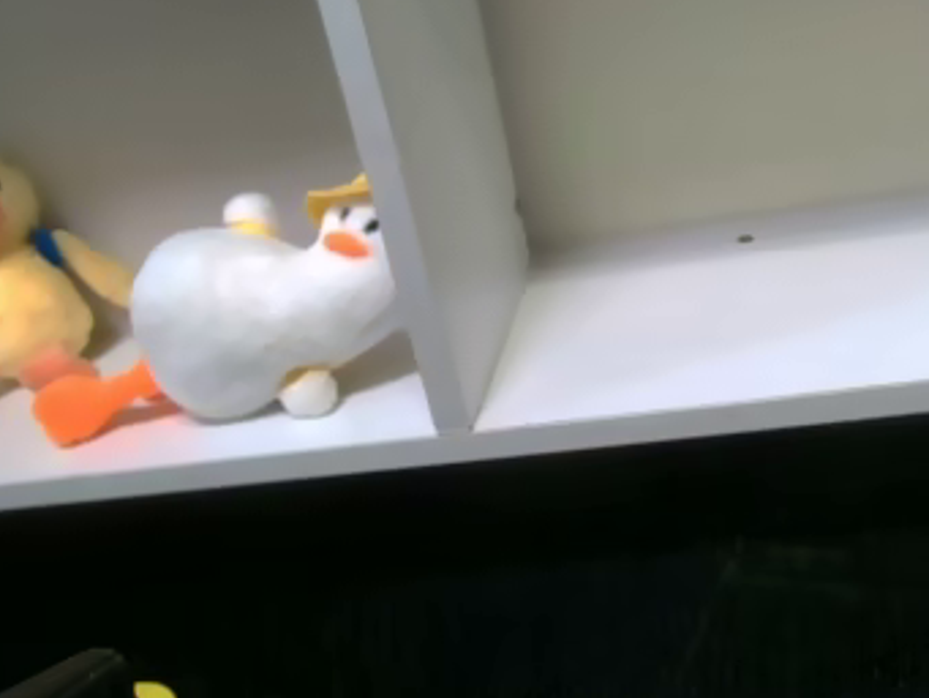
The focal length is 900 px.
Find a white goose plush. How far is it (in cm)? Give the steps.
Location: (257, 312)
Endpoints: (193, 230), (226, 418)
Apparent size = sqrt((226 - 193)^2 + (418 - 230)^2) = 191 px
Real size ≈ 7.5 cm
Depth = focal length * real size / apparent size = 900 * 7.5 / 191 = 35.3 cm
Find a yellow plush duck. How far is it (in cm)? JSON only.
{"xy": [14, 320], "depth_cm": 42.3}
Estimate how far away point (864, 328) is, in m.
0.338
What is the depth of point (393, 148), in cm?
27.6
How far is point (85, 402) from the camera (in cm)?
37.8
